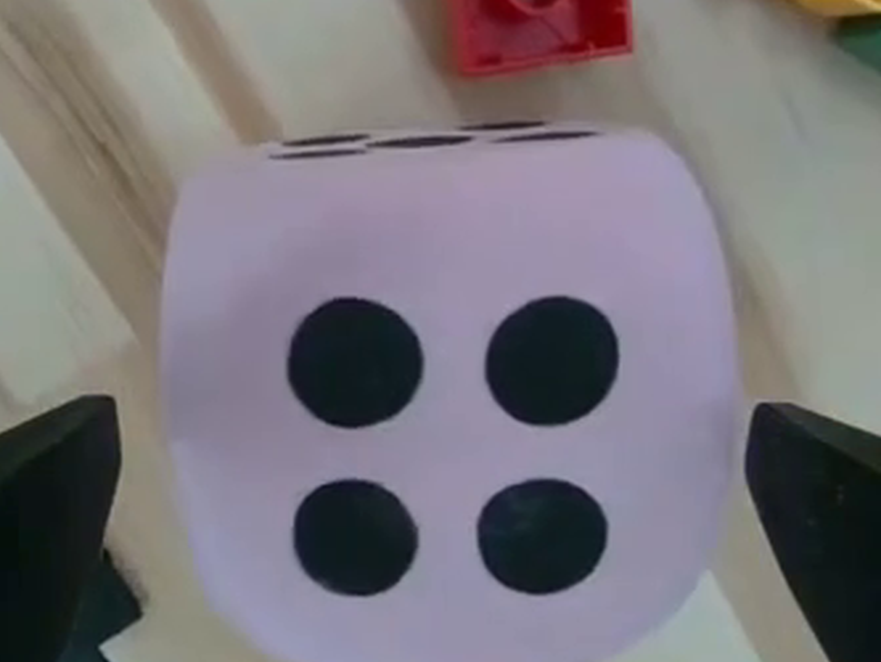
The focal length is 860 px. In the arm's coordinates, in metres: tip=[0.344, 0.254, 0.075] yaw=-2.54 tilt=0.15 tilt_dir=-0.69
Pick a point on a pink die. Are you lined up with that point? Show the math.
Pink die: pixel (453, 398)
Spot straight below the gripper: (440, 431)
Gap right in the image ≈ 0.001 m
Gap up in the image ≈ 0.007 m
Image right, in the arm's axes = (cos(yaw), sin(yaw)) = (cos(-2.54), sin(-2.54)) = (-0.824, -0.566)
Image up, in the arm's axes = (-sin(yaw), cos(yaw)) = (0.566, -0.824)
Move = gap right × image right + gap up × image up = 0.001 × (-0.824, -0.566) + 0.007 × (0.566, -0.824) = (0.003, -0.006) m
New position = tip + move = (0.344, 0.254) + (0.003, -0.006) = (0.347, 0.248) m
Distance to move = √(0.003² + (-0.006)²) = 0.007 m
Lined up (within 0.02 m)? 0.007 < 0.02, so yes
